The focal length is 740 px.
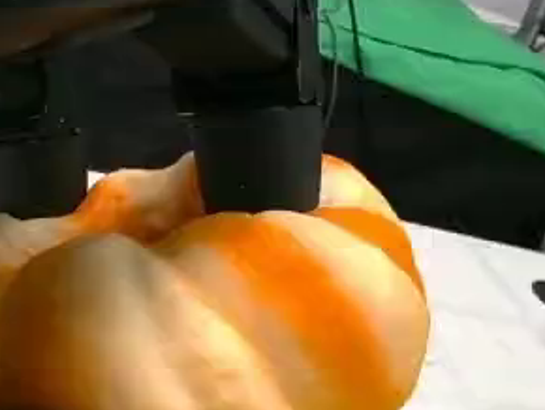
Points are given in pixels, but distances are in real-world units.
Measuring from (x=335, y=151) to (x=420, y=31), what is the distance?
200mm

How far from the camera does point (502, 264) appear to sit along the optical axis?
0.562 metres

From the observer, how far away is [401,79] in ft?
2.328

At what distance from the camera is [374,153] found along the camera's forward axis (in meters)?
0.735

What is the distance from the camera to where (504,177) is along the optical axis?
0.765 meters

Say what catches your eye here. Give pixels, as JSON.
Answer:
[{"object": "bread", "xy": [202, 339]}]

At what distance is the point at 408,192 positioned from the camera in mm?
756

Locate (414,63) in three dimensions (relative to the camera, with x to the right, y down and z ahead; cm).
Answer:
(13.4, -13.6, 71.9)

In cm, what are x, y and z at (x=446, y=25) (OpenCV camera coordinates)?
(21.4, -22.5, 93.8)

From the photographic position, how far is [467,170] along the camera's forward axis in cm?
75.6

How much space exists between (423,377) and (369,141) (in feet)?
1.236

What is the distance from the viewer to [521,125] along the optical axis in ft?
2.411

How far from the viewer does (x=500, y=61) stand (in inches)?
31.19
